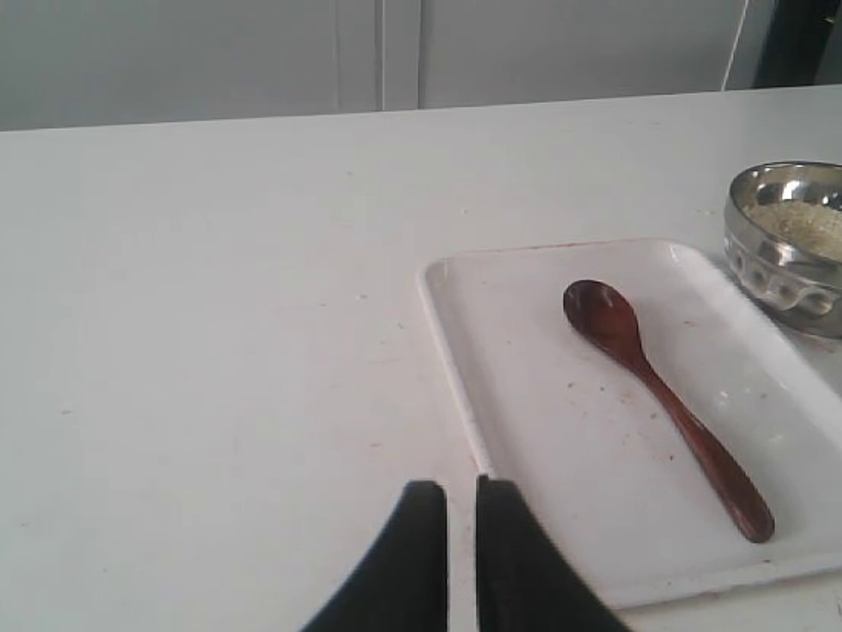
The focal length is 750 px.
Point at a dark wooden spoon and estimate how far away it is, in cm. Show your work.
Position in the image: (663, 400)
Edge pixels: (574, 283), (774, 527)
Span in pixels = sqrt((774 - 574)**2 + (527 - 283)**2) = 315 px
True span ~ 18.9 cm
Distance = focal length * true span / span in pixels = 750 * 18.9 / 315 = 45.0 cm
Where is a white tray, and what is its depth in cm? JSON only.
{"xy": [528, 397], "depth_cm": 43.2}
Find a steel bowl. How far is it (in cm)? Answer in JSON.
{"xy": [819, 289], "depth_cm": 46.1}
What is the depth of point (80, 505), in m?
0.361
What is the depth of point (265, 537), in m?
0.349
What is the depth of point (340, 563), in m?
0.340
